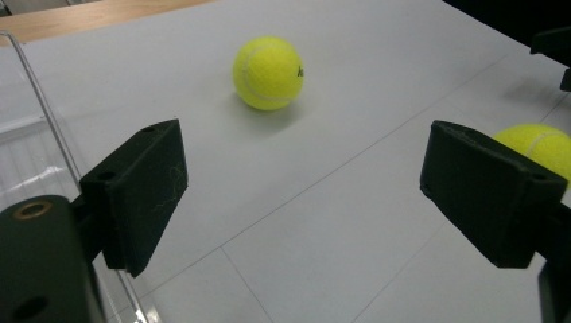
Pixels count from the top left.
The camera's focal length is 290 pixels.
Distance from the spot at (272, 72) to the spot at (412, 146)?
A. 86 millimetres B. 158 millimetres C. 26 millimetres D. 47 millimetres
B. 158 millimetres
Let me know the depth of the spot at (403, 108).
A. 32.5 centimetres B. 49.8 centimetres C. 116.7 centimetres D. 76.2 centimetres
A. 32.5 centimetres
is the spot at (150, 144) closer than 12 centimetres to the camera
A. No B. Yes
B. Yes
